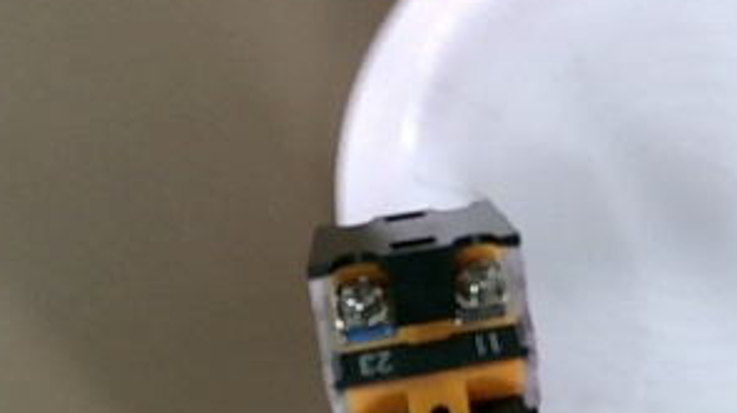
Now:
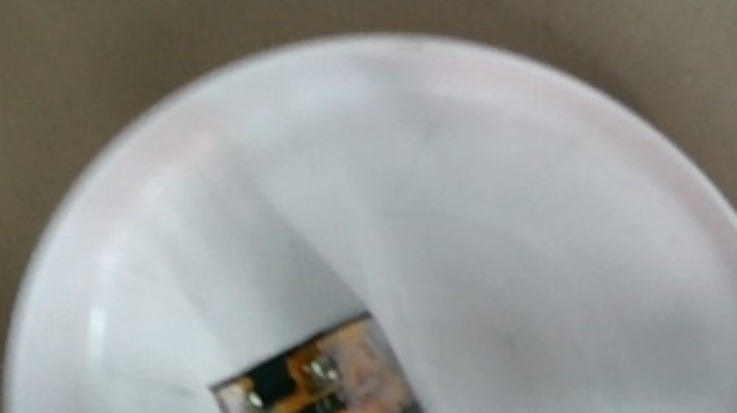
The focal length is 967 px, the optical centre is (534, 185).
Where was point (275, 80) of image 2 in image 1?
out of view
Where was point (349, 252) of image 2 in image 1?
[633, 65]
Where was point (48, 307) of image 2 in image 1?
[369, 118]
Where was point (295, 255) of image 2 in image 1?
[583, 68]
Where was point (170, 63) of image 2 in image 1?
out of view
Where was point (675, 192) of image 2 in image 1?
out of view
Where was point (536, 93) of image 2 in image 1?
out of view
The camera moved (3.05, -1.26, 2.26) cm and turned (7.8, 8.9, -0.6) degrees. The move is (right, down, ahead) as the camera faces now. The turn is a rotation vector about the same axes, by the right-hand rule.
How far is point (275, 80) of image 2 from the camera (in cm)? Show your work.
In image 1: out of view, so can't triangulate
Estimated depth ≈ 21.7 cm
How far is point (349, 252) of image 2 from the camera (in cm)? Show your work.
In image 1: (633, 65)
Lens distortion: small
With the camera's turn undone = (633, 65) rotated by (-7.8, -8.9, 0.6) degrees = (483, 198)
Parallax in x = 483 − 349 = 134 px
Pixels from centre = 483 − 534 = -51 px
Depth = (focal length × move right − pixels from centre × move ahead) / parallax = (967 × 3.05 − (-51) × 2.26) / 134 = (2949.35 − (-115.26)) / 134 = 3064.61 / 134 = 22.9 cm
